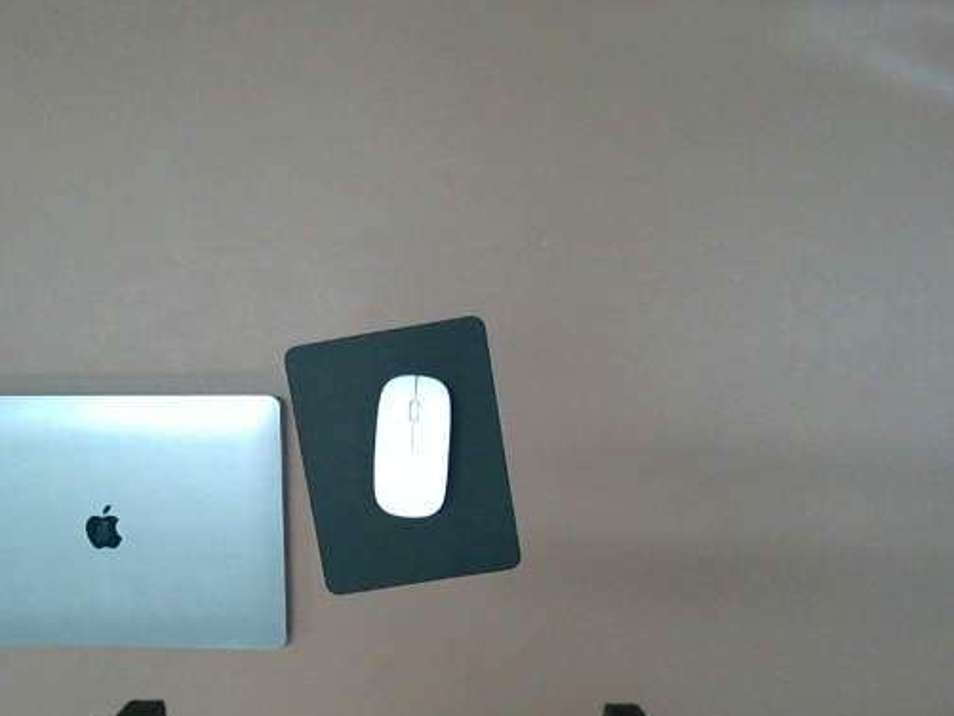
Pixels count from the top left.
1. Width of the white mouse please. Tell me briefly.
Around 5.7 centimeters across.
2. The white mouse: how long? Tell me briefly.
It measures roughly 11.3 centimeters.
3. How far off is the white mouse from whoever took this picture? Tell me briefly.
Roughly 58.2 centimeters from the viewpoint.
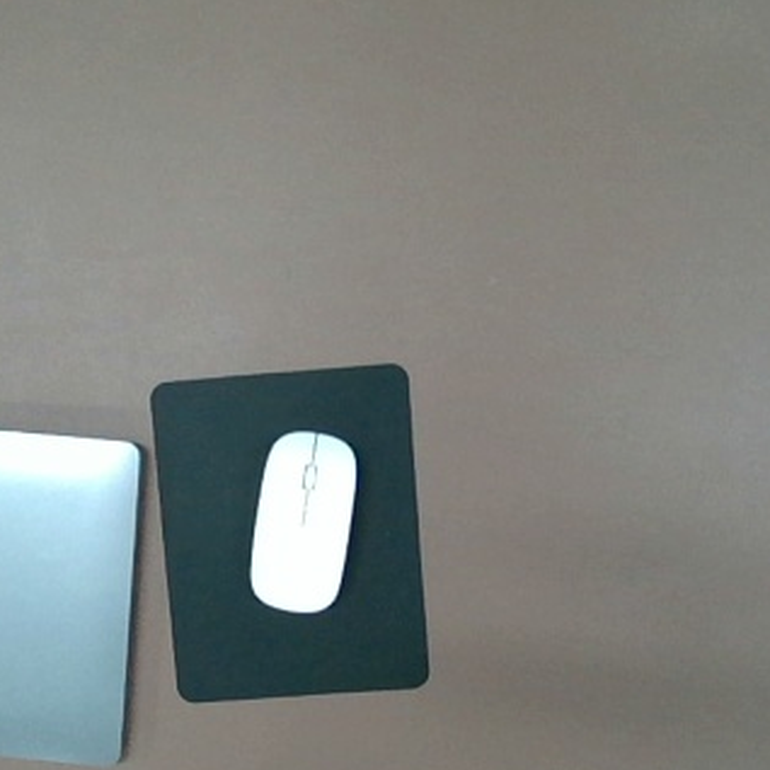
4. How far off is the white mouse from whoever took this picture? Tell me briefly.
Roughly 58.4 centimeters from the viewpoint.
